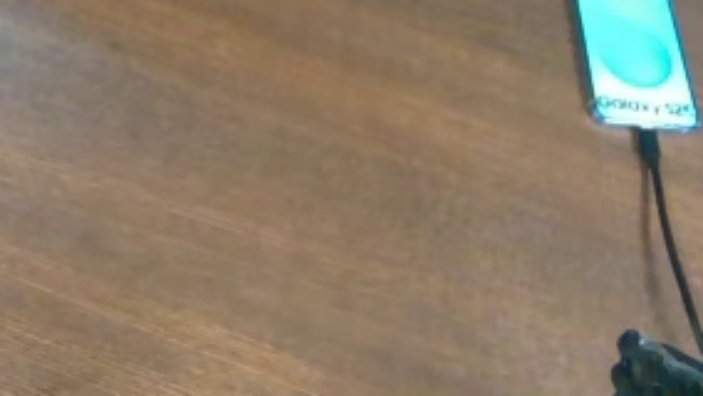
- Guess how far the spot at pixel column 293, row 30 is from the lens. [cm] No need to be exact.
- I'd say 48 cm.
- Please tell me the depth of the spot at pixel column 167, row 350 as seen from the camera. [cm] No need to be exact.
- Close to 39 cm.
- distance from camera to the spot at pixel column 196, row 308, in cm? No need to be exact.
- About 40 cm from the camera.
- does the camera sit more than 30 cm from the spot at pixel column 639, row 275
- yes
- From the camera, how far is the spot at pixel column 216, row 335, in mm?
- It's 403 mm away.
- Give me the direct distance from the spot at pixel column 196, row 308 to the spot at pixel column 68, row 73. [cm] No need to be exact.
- Best guess: 15 cm.
